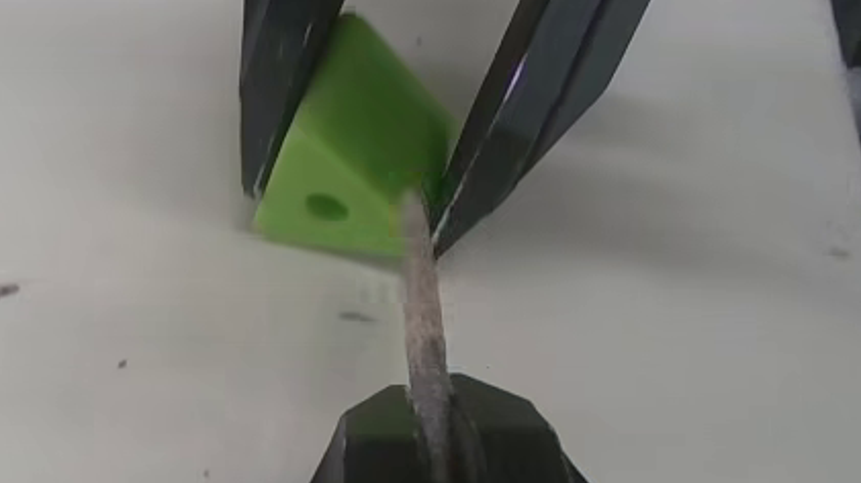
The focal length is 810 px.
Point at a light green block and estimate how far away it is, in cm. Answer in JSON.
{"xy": [367, 140], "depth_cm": 13.0}
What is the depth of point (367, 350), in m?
0.139
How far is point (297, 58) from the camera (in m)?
0.123
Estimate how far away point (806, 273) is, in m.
0.156
